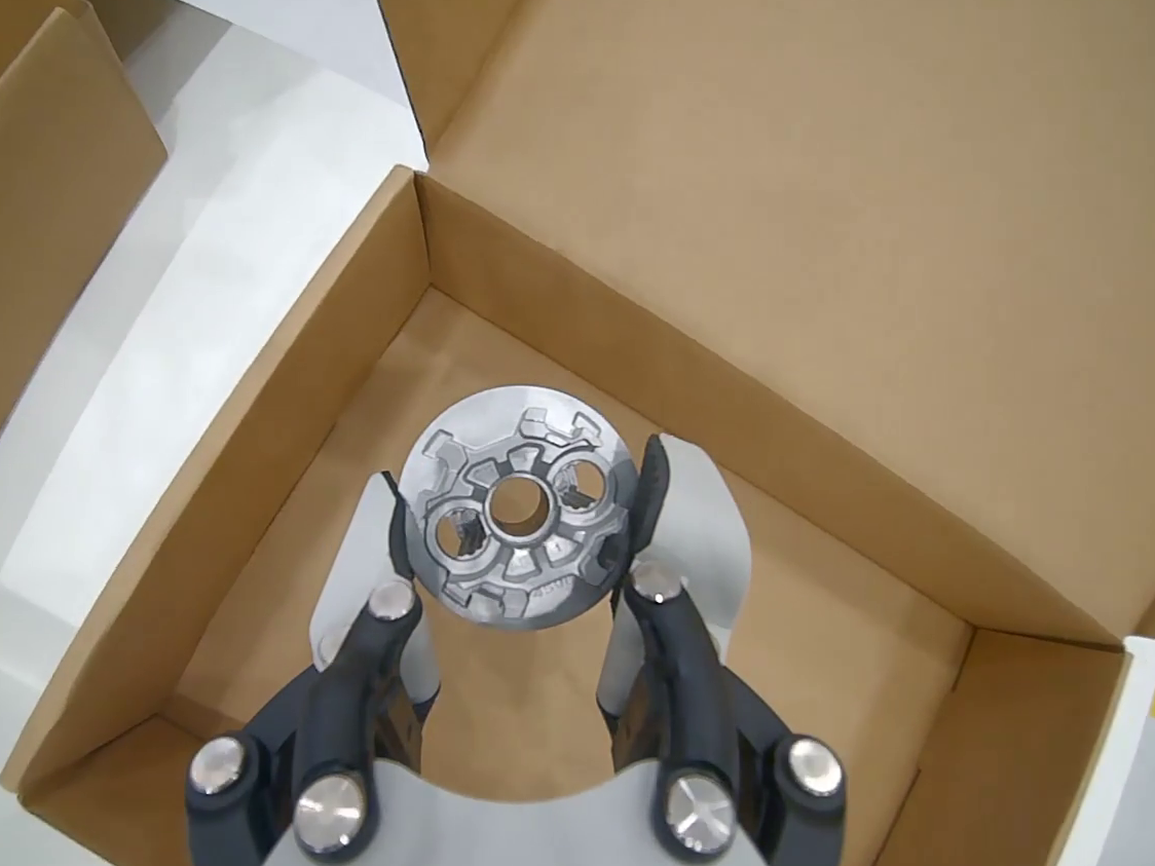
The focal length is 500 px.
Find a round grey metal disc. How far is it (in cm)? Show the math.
Pixel: (542, 571)
Edges: (495, 626), (532, 386)
Apparent size = sqrt((532 - 495)**2 + (626 - 386)**2) = 243 px
Real size ~ 5.7 cm
Distance from the camera = focal length * real size / apparent size = 500 * 5.7 / 243 = 11.7 cm
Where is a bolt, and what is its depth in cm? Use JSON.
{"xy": [218, 763], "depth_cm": 6.7}
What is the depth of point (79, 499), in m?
0.19
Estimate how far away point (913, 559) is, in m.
0.20
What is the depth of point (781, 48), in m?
0.14
